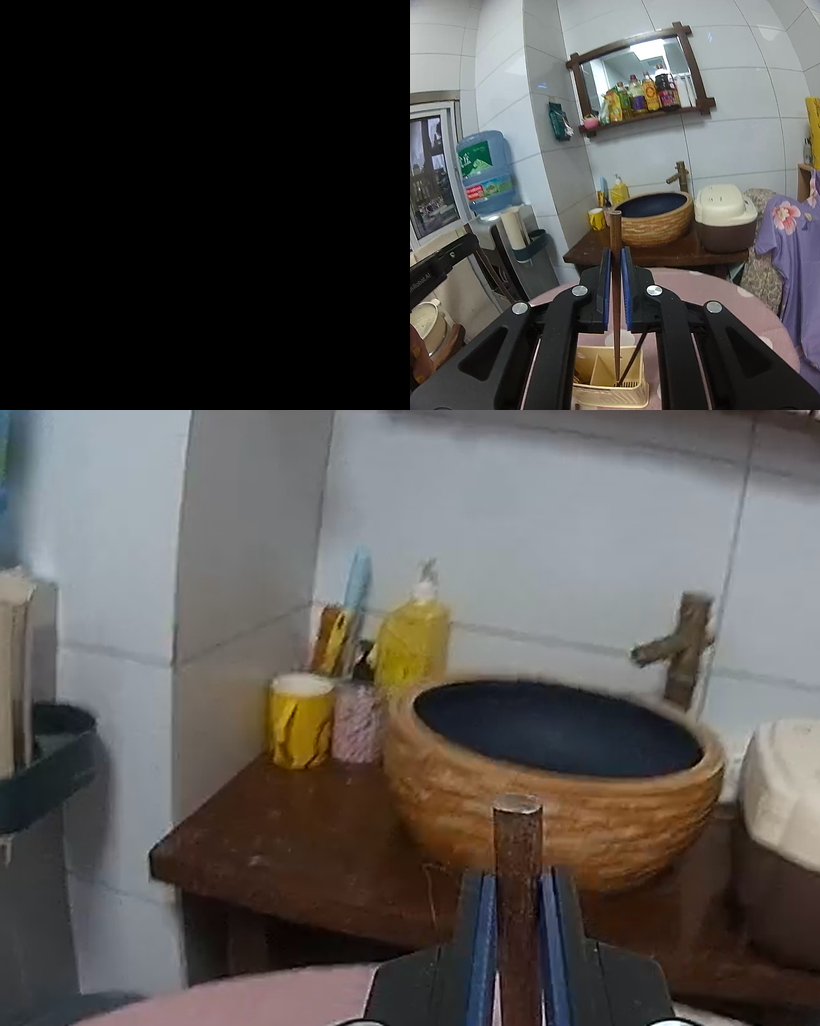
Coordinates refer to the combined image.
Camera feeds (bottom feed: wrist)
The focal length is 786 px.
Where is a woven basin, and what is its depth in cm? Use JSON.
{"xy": [557, 780], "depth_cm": 71.8}
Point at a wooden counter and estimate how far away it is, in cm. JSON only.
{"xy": [314, 857], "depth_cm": 79.9}
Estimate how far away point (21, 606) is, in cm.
55.7
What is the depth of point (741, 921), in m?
0.78
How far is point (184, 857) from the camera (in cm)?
74.4
